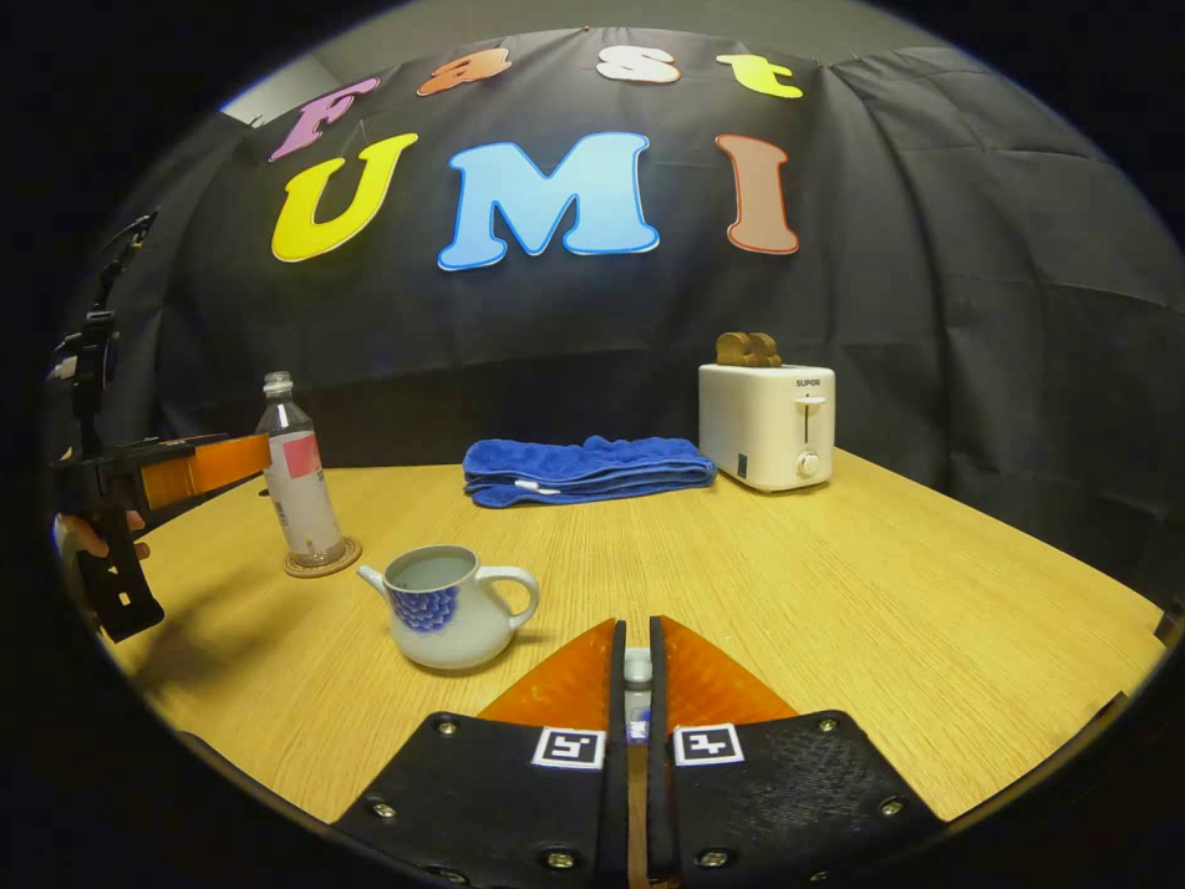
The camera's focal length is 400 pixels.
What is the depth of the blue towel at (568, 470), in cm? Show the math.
Actual span ≈ 33.5 cm
Endpoints: (466, 474), (715, 466)
Apparent span = √((715 - 466)² + (474 - 466)²) = 249 px
Distance = focal length × actual span / apparent span = 400 × 33.5 / 249 = 53.8 cm
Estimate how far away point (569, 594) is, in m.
0.272
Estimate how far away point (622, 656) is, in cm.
10.8
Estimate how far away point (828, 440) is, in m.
0.459
